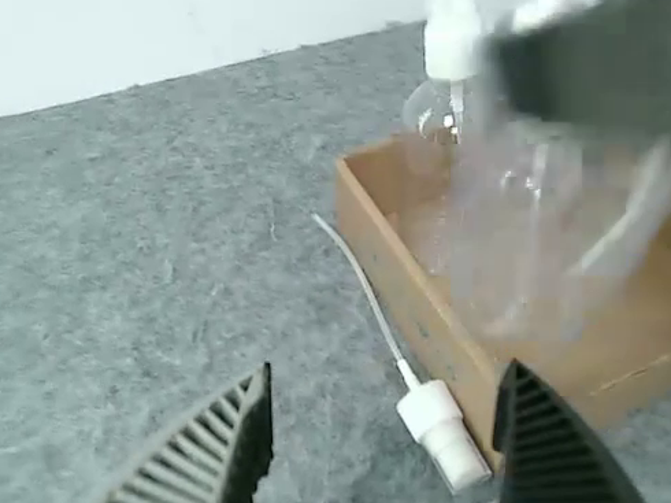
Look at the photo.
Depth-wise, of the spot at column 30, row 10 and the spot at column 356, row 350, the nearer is the spot at column 356, row 350.
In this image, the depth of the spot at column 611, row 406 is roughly 248 mm.
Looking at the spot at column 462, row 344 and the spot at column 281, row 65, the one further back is the spot at column 281, row 65.
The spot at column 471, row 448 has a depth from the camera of 243 mm.
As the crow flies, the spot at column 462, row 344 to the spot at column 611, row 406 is 71 mm.
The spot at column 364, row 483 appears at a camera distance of 250 mm.
